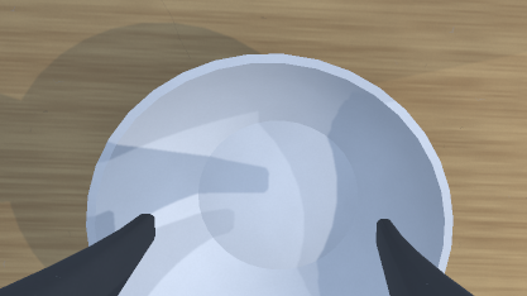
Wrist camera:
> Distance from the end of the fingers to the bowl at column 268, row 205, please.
3.8 cm
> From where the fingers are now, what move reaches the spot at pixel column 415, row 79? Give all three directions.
right 6.0 cm, then up 4.7 cm, then forward 4.0 cm
